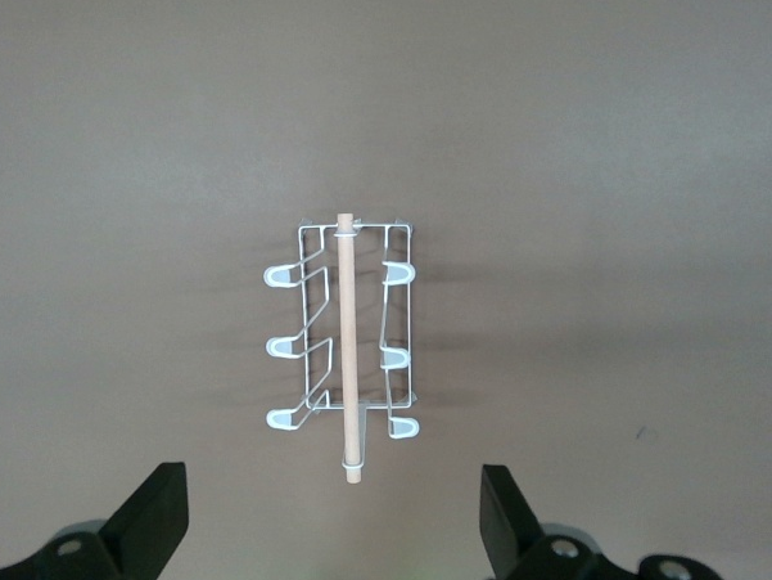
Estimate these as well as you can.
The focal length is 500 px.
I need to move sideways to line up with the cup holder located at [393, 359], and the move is 36 millimetres to the right.
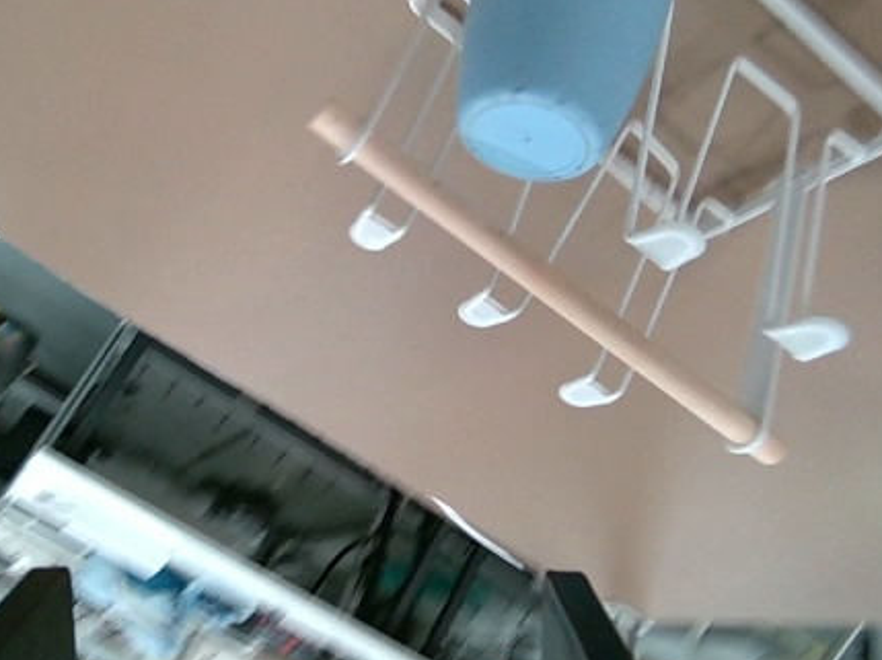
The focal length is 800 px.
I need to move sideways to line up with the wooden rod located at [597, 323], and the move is 108 millimetres to the right.
